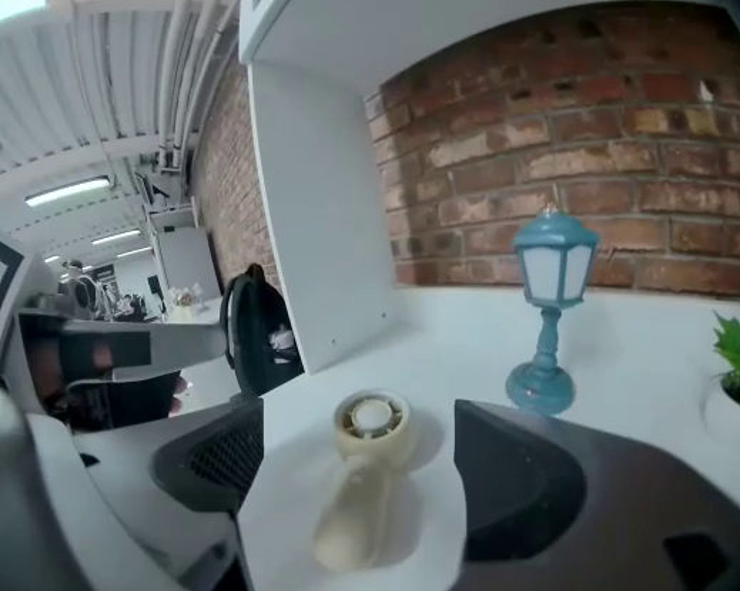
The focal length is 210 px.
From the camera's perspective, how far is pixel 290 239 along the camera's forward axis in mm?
284

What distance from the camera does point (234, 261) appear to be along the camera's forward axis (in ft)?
5.082

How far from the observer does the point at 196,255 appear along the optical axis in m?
1.856

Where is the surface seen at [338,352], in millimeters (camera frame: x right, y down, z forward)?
(-53, 97, 356)

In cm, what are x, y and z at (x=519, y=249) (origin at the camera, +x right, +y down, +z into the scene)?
(13.0, -4.0, 16.7)

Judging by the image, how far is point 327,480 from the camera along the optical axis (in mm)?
145

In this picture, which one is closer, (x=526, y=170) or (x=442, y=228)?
(x=526, y=170)

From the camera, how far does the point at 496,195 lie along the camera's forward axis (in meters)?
0.341

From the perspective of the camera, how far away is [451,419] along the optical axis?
0.194 meters

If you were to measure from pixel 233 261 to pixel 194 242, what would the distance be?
803 mm

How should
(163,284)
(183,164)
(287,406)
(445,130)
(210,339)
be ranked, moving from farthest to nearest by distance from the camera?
(183,164) → (163,284) → (445,130) → (287,406) → (210,339)

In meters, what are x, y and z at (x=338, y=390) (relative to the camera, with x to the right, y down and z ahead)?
(-0.041, 0.128, 0.271)

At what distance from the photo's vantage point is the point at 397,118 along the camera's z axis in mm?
409

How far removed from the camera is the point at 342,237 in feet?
1.154

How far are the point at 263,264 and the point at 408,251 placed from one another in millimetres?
944

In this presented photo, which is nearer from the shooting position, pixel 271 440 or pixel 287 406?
pixel 271 440

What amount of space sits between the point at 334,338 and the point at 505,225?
0.362 m

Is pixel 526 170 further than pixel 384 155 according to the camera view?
No

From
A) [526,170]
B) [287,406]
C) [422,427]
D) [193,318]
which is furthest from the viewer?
[193,318]

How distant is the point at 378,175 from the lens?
0.411 m

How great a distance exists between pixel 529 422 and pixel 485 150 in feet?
1.435

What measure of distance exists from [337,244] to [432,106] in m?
0.353

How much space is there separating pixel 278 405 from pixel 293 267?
19.2 centimetres
